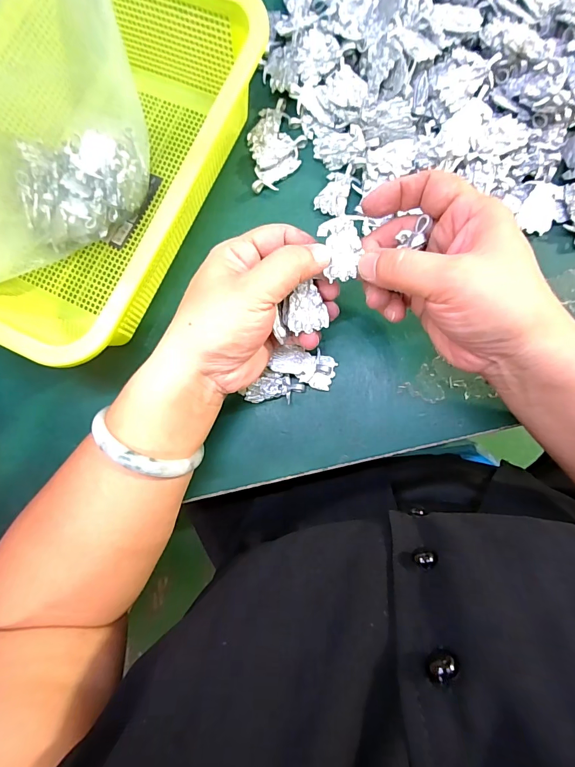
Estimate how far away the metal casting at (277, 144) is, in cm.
30.0
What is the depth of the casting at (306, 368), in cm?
27.2
